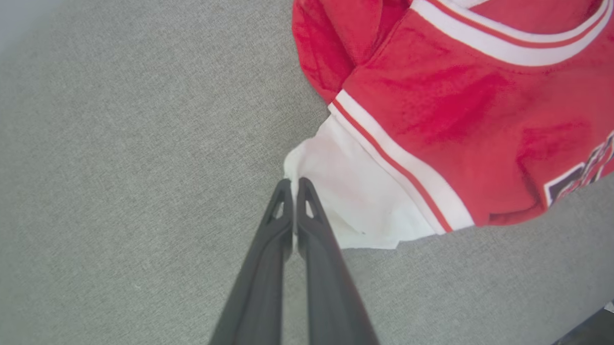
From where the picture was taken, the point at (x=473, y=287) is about 0.18m away.
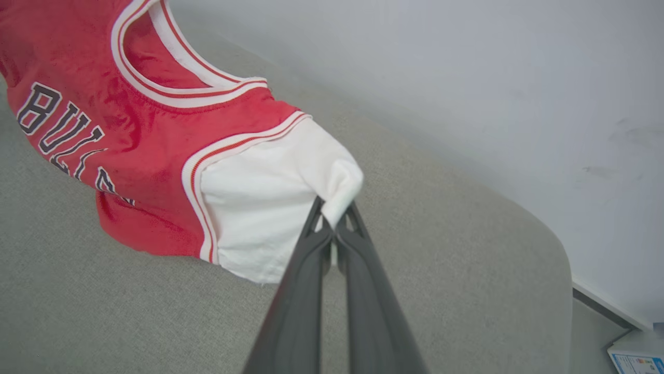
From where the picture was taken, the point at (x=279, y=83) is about 0.44m away.
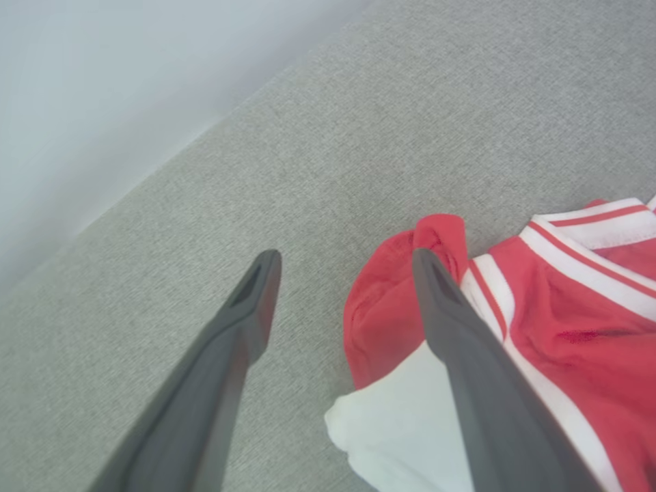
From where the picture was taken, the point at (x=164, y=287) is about 0.24m away.
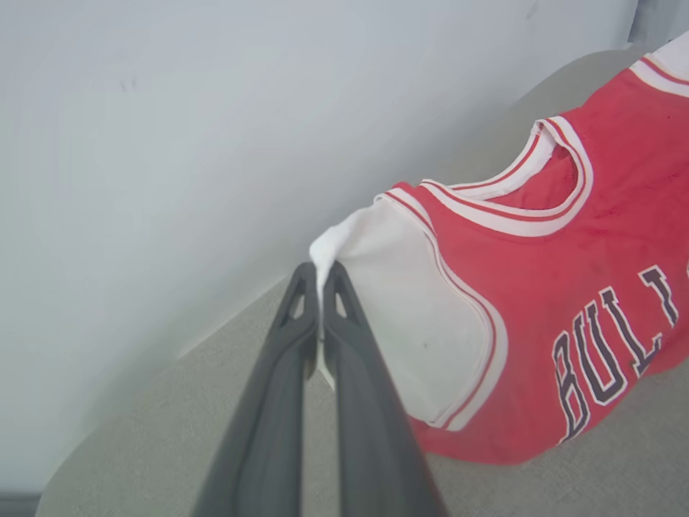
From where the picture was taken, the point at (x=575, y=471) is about 0.27m away.
